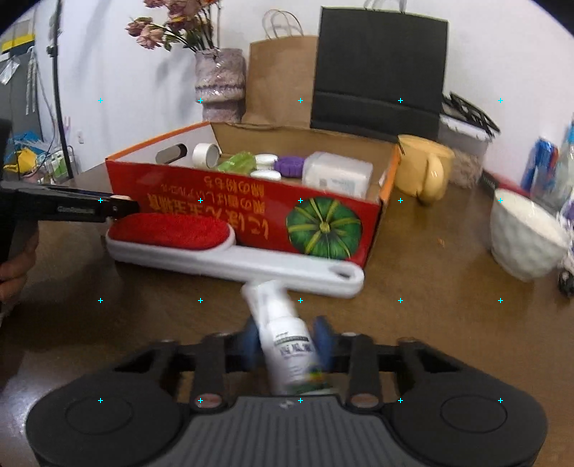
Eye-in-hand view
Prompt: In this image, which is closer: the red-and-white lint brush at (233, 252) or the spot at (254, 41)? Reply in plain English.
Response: Should be the red-and-white lint brush at (233, 252).

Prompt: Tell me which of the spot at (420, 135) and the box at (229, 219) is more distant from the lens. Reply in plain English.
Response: It would be the spot at (420, 135).

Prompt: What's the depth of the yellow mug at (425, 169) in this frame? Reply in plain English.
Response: Close to 32.4 centimetres.

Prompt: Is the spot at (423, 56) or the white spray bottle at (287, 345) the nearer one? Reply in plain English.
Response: Closer: the white spray bottle at (287, 345)

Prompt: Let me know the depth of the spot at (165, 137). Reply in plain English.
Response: Roughly 34.6 centimetres.

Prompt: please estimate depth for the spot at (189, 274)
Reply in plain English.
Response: Roughly 21.1 centimetres.

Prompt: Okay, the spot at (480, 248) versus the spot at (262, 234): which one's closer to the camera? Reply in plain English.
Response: The spot at (262, 234).

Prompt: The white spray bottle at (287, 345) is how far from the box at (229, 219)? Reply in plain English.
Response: I get 14.6 centimetres.

